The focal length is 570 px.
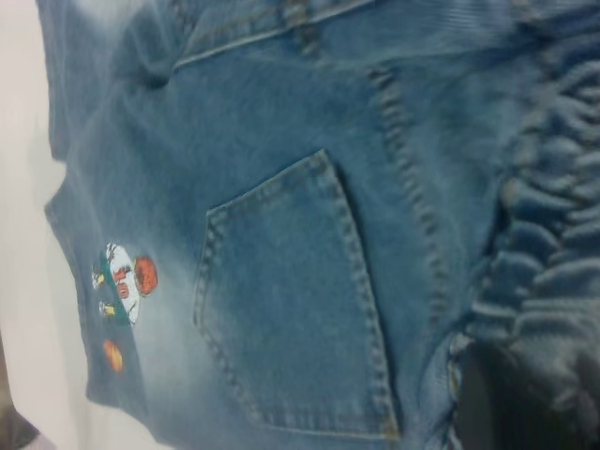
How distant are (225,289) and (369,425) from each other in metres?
0.104

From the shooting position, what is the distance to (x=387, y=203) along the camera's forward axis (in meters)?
0.207

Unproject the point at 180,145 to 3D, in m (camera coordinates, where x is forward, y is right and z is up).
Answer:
(0.301, -0.060, 0.045)

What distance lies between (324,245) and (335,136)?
45 mm

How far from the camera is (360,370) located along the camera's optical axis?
22.9 centimetres

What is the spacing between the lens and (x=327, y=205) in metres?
0.231

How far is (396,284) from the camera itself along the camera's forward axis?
8.28 inches

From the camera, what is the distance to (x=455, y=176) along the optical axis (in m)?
0.182

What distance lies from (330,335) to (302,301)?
0.068ft

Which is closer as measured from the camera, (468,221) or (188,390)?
(468,221)

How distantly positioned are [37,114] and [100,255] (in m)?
0.239

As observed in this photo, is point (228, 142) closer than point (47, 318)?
Yes

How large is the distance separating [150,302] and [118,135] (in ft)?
0.349

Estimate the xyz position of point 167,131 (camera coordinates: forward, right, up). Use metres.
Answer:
(0.308, -0.069, 0.053)

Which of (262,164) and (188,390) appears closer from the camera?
(262,164)

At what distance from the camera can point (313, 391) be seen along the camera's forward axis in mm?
253

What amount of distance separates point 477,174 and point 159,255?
217mm

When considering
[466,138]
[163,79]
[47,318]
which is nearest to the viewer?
[466,138]

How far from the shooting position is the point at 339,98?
217 millimetres

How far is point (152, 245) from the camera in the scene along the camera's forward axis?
347 millimetres

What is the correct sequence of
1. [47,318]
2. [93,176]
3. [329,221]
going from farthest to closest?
1. [47,318]
2. [93,176]
3. [329,221]

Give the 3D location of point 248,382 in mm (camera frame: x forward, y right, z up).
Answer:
(293, -24, -78)

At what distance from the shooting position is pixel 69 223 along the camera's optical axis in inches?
19.63
